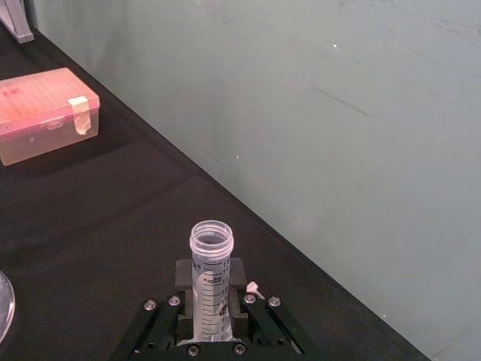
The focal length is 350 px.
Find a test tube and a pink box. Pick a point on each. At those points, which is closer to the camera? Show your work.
Test tube: pixel (211, 235), depth ~ 15.0 cm
Pink box: pixel (30, 116), depth ~ 35.6 cm
Comparison: 15.0 < 35.6
Closer to the camera: test tube
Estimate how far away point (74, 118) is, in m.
0.39
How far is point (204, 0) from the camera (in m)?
0.81
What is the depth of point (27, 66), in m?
0.53
